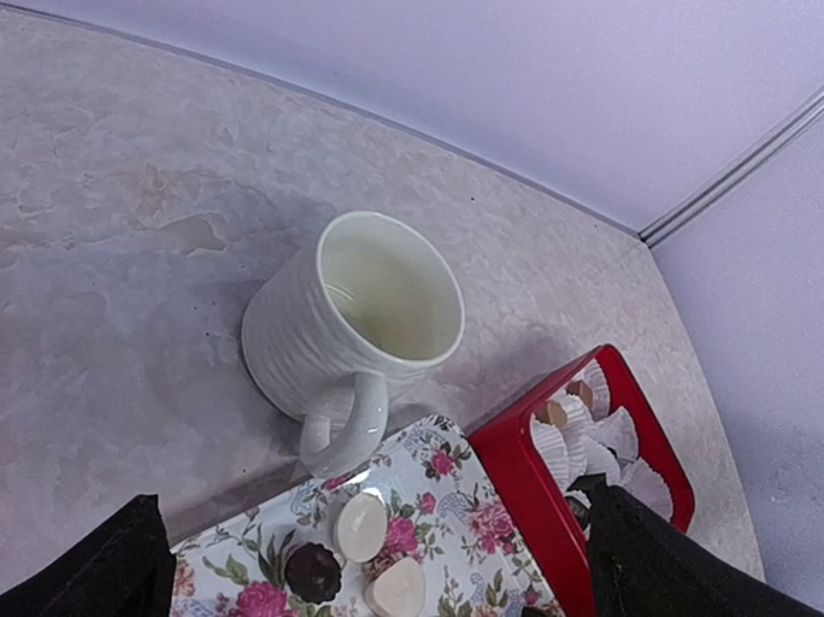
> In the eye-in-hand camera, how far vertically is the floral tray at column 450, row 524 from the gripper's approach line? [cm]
down: 17.4 cm
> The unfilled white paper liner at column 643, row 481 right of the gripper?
yes
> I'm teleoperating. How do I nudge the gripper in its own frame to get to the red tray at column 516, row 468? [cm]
right: 9.0 cm, down: 14.6 cm and forward: 14.3 cm
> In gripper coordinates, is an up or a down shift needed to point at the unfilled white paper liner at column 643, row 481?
down
